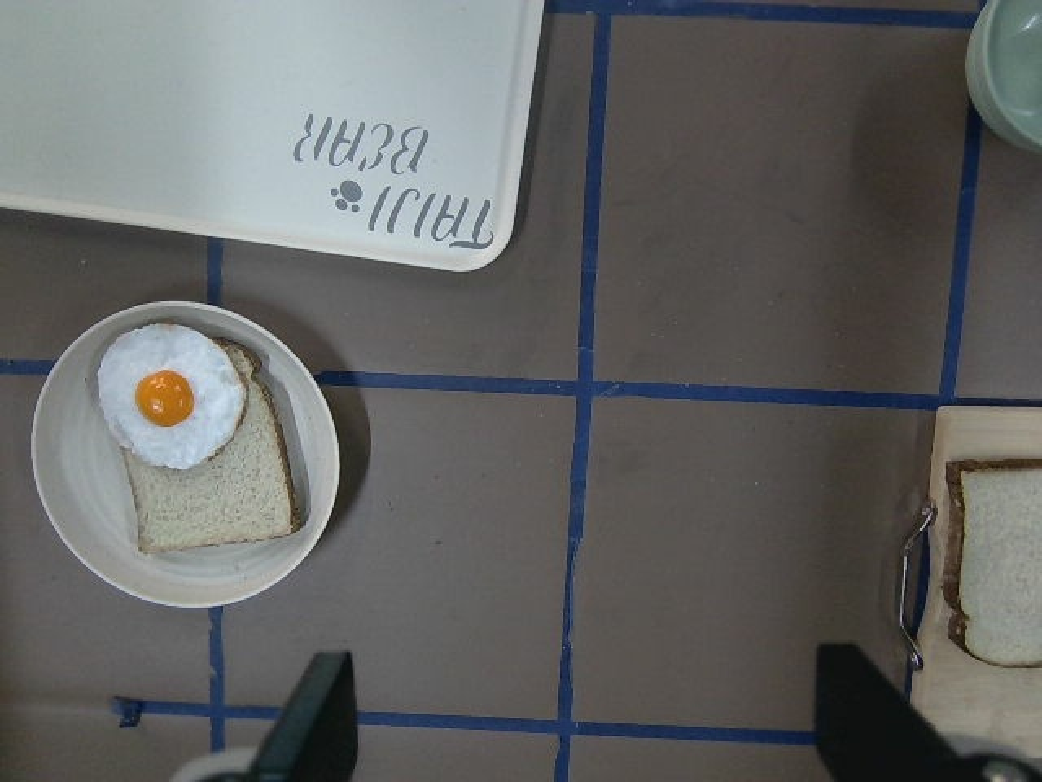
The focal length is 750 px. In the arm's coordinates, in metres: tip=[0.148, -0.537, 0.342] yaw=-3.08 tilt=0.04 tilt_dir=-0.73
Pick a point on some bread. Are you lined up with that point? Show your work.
Bread: pixel (993, 569)
Going straight down, the gripper lands at: (557, 443)
Offset right in the picture ≈ 0.279 m
Offset up in the picture ≈ -0.083 m
Picture right, in the arm's axes = (cos(yaw), sin(yaw)) = (cos(-3.08), sin(-3.08)) = (-0.998, -0.062)
Picture up, in the arm's axes = (-sin(yaw), cos(yaw)) = (0.062, -0.998)
Move = offset right · picture right + offset up · picture up = 0.279 · (-0.998, -0.062) + (-0.083) · (0.062, -0.998) = (-0.284, 0.066) m
Goal = tip + move = (0.148, -0.537) + (-0.284, 0.066) = (-0.136, -0.471) m
Length of the move = √((-0.284)² + 0.066²) = 0.292 m
Lined up (within 0.02 m)? 0.292 ≥ 0.02, so no
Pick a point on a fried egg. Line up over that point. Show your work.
Fried egg: pixel (171, 391)
Going straight down, the gripper lands at: (557, 443)
Offset right in the picture ≈ -0.241 m
Offset up in the picture ≈ 0.041 m
Picture right, in the arm's axes = (cos(yaw), sin(yaw)) = (cos(-3.08), sin(-3.08)) = (-0.998, -0.062)
Picture up, in the arm's axes = (-sin(yaw), cos(yaw)) = (0.062, -0.998)
Move = offset right · picture right + offset up · picture up = -0.241 · (-0.998, -0.062) + 0.041 · (0.062, -0.998) = (0.243, -0.026) m
Goal = tip + move = (0.148, -0.537) + (0.243, -0.026) = (0.391, -0.563) m
Length of the move = √(0.243² + (-0.026)²) = 0.244 m
Already lined up (within 0.02 m)? 0.244 ≥ 0.02, so no
